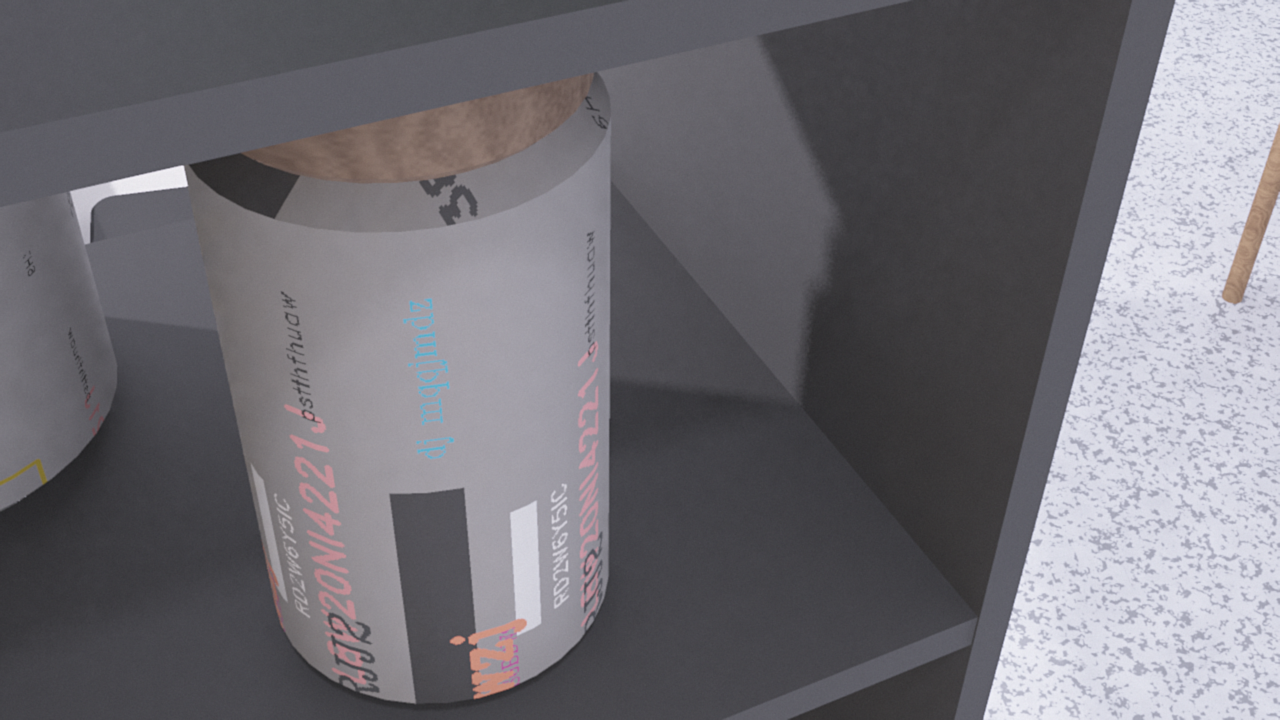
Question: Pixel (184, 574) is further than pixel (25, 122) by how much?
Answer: 6.0 inches.

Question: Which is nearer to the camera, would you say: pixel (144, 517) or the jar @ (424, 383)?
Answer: The jar @ (424, 383).

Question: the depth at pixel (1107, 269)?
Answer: 84.8 inches.

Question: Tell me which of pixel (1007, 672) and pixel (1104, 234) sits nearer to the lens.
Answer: Pixel (1104, 234).

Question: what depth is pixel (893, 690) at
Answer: 13.7 inches.

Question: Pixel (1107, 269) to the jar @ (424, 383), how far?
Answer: 80.8 inches.

